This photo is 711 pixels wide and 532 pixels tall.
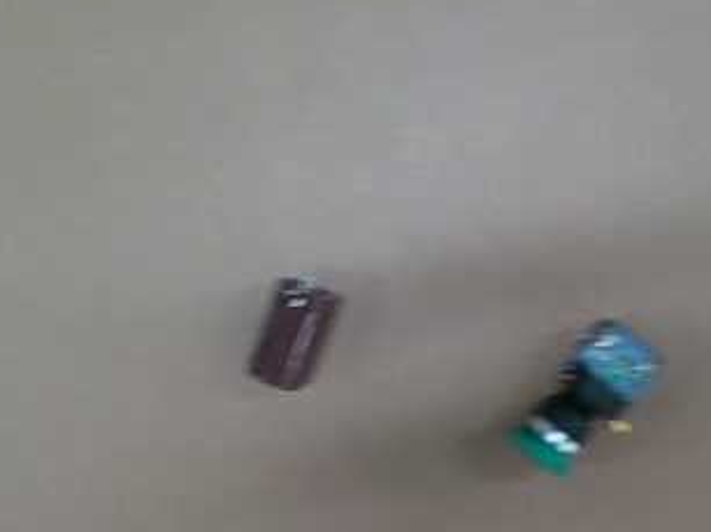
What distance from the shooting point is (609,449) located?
0.458m

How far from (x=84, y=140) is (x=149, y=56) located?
0.175 ft

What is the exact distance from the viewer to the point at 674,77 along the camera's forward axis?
17.46 inches

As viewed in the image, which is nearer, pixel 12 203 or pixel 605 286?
pixel 605 286

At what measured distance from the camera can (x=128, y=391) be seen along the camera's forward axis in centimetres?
48.4

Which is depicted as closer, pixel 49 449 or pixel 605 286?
pixel 605 286

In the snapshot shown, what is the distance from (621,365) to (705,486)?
9.1 centimetres

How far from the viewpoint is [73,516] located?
1.617ft

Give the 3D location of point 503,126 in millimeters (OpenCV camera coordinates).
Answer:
(74, -68, 454)

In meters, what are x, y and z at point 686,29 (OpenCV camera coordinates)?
(0.162, -0.115, 0.441)

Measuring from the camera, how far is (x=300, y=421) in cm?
47.5

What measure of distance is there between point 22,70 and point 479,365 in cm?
27.1

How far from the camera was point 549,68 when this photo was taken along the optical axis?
450 mm

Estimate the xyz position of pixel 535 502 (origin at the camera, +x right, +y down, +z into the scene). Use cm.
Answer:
(9.6, 12.7, 46.4)

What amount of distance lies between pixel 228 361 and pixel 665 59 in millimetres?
268

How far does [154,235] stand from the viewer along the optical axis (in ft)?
1.566

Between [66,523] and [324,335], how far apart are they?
179 millimetres

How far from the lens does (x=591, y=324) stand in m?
0.455

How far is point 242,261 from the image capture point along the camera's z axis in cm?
47.3

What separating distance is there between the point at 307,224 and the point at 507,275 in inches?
4.12

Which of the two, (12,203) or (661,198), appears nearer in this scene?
(661,198)
